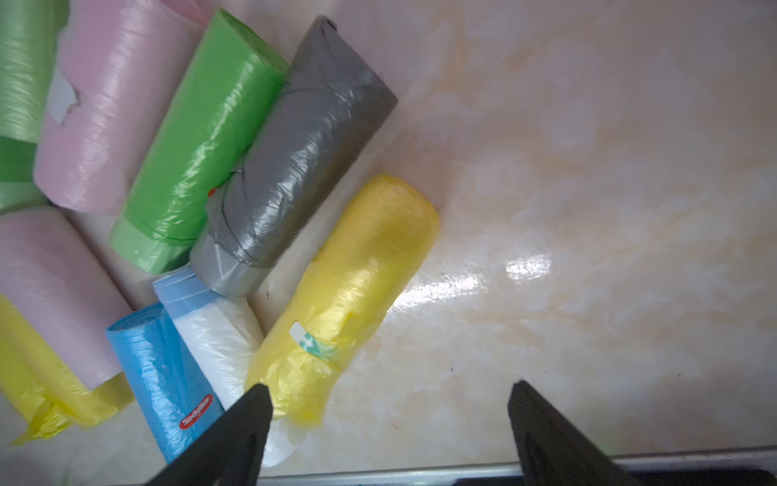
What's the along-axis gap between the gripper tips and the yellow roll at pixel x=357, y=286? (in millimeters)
about 49 mm
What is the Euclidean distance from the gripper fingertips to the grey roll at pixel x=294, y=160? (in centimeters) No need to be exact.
about 10 cm
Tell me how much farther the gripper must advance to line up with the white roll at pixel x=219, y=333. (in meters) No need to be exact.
about 0.07 m
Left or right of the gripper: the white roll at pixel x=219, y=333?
left
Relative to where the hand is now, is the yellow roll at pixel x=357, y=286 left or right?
left
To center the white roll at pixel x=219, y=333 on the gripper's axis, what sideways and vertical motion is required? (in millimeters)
left by 108 mm, down by 40 mm
